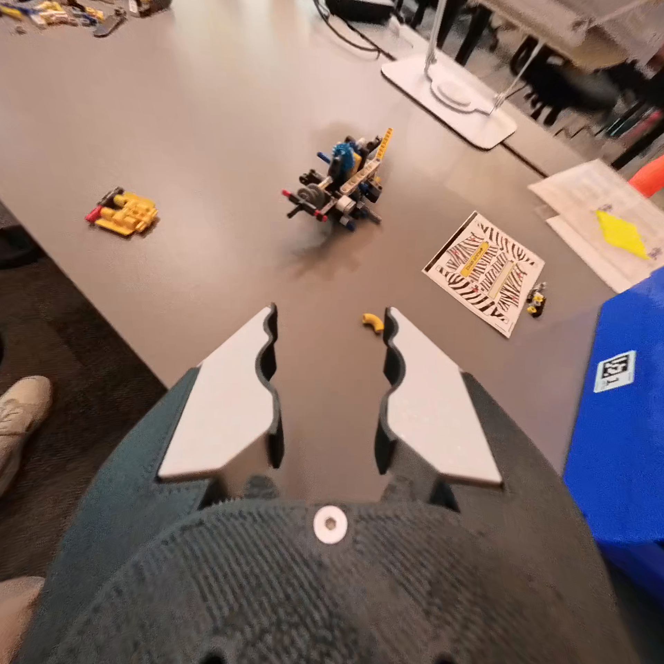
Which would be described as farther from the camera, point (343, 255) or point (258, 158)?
point (258, 158)

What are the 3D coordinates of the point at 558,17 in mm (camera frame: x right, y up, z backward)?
(249, 345, -306)

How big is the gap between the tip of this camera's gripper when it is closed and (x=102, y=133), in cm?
28.0

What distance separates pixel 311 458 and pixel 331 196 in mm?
205

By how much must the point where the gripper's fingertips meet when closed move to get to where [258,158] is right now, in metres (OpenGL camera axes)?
(-0.076, 0.167, -0.138)

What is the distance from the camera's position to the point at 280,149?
306 millimetres

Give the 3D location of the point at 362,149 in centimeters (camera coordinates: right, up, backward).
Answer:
(2.7, 16.2, -24.7)

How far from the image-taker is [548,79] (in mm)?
1654

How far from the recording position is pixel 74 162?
0.229 metres

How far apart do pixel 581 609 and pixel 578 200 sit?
0.584m

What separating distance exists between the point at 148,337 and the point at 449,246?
0.981 ft

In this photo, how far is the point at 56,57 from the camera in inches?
10.85

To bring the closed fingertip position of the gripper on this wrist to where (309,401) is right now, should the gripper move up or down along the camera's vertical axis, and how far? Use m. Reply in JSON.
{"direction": "down", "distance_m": 0.063}

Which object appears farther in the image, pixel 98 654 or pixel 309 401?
pixel 309 401

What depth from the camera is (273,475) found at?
0.169m

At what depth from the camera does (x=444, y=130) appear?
0.425 metres

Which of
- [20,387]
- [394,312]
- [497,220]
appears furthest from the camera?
[20,387]

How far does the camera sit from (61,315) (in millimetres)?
823

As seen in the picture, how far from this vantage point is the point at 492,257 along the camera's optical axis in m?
0.321

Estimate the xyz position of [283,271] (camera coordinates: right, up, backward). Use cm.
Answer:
(-4.1, 5.1, -23.7)

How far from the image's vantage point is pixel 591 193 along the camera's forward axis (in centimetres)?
46.1

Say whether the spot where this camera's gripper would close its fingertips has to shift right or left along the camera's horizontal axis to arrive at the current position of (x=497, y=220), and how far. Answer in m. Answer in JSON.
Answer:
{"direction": "right", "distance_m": 0.211}

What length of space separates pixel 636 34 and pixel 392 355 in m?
0.487

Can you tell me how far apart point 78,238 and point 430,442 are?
26.5 centimetres

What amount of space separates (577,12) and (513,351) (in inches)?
14.73

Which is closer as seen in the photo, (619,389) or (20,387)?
(619,389)

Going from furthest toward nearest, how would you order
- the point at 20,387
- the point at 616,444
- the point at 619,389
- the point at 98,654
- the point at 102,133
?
the point at 20,387, the point at 102,133, the point at 619,389, the point at 616,444, the point at 98,654
